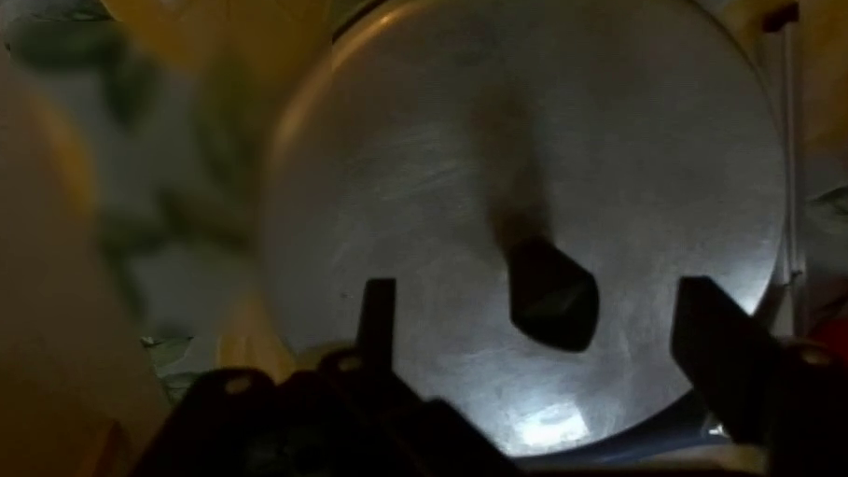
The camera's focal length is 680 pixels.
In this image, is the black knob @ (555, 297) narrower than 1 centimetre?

no

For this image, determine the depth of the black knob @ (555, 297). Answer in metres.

0.163

